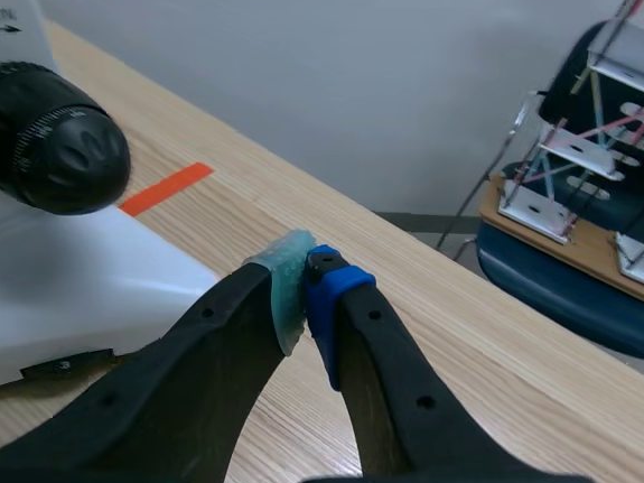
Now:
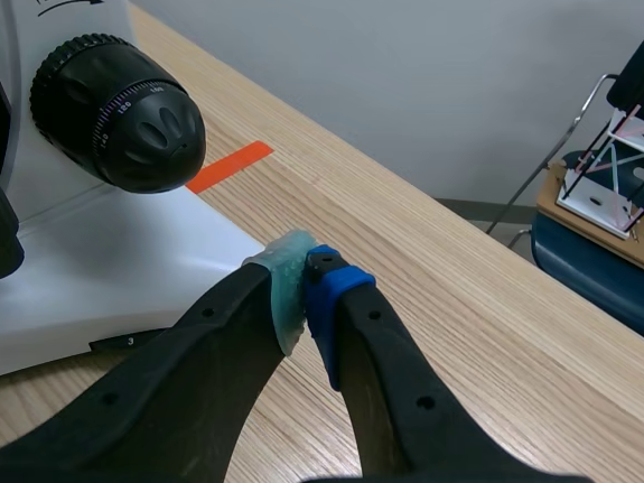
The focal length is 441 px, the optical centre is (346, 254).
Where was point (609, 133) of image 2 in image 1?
[540, 145]
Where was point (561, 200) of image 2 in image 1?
[502, 209]
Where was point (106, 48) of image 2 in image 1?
[25, 75]
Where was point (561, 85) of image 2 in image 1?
[496, 101]
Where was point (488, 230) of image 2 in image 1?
[439, 242]
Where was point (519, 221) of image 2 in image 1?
[465, 231]
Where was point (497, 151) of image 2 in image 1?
[442, 165]
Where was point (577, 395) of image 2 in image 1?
[511, 388]
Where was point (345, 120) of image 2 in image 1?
[292, 140]
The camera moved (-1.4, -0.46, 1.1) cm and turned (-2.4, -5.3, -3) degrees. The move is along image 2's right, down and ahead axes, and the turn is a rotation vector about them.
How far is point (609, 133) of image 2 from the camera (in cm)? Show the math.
In image 1: (540, 145)
Lens distortion: small
Corrected for the turn = (540, 145) rotated by (2.4, 5.3, 3) degrees = (600, 132)
Shift in x = 600 - 609 = -9 px, too small to triangulate
Depth ~ 86.4 cm
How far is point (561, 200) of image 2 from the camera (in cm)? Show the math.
In image 1: (502, 209)
Lens distortion: small
Corrected for the turn = (502, 209) rotated by (2.4, 5.3, 3) degrees = (553, 198)
Shift in x = 553 - 561 = -8 px, too small to triangulate
Depth ~ 94.6 cm
